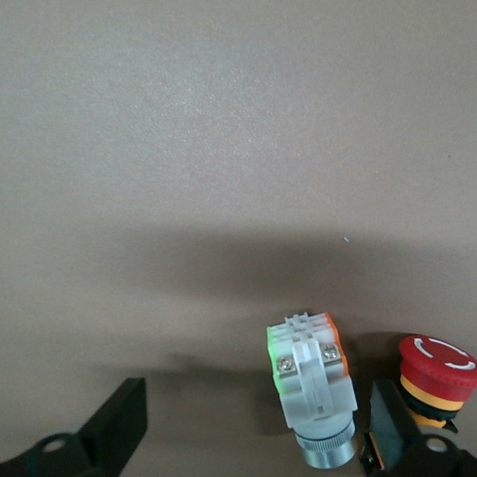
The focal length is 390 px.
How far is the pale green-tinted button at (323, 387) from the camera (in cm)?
16.6
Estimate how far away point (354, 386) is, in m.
0.20
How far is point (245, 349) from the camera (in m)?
0.19
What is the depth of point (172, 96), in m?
0.17
